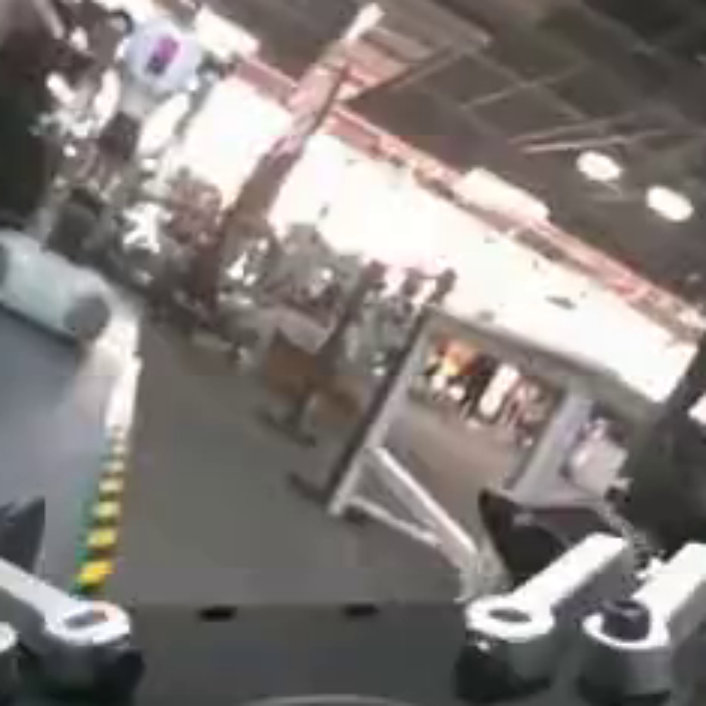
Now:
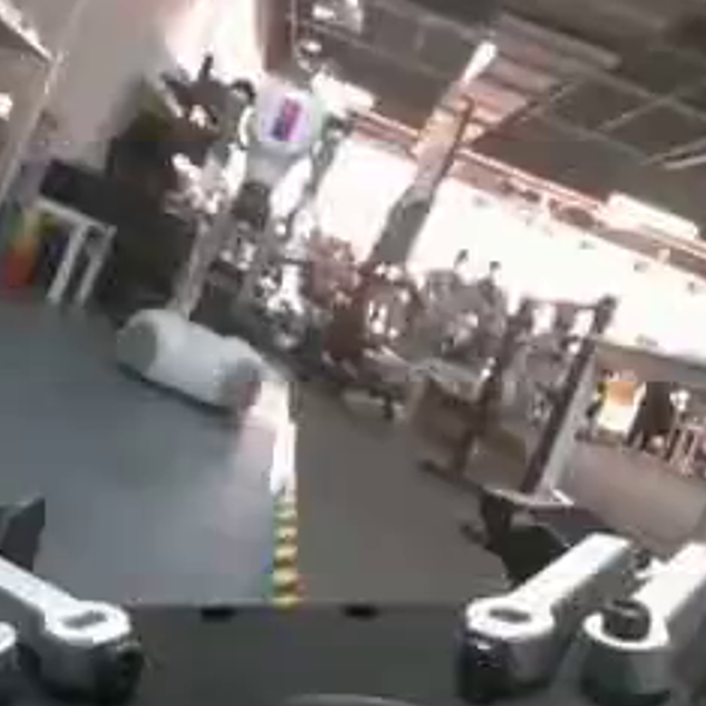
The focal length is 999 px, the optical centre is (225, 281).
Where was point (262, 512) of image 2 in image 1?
[96, 449]
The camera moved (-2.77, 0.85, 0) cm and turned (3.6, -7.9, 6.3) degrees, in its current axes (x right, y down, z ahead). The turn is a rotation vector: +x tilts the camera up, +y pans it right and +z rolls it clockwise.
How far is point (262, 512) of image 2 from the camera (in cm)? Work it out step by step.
Same point in image 1: (96, 449)
Lens distortion: small
Without the rotation = (96, 449) rotated by (-3.6, 7.9, -6.3) degrees = (256, 519)
Disparity in y = 519 − 512 = 7 px, too small to triangulate
Depth by eye ≈ 262.2 cm
